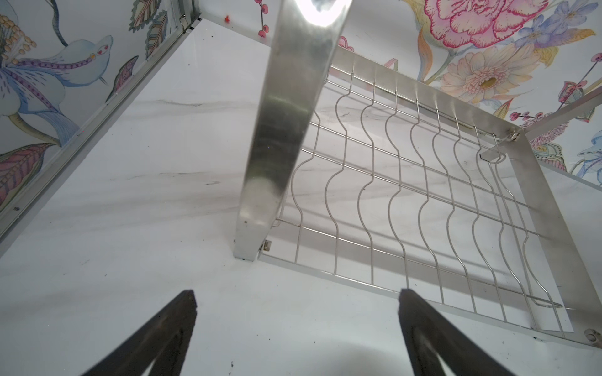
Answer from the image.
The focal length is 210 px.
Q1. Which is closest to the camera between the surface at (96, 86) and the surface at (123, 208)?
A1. The surface at (123, 208).

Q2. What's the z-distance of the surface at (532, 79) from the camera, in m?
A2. 0.374 m.

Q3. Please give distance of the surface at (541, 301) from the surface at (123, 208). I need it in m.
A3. 0.526 m.

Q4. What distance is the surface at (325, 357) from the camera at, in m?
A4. 0.197 m.

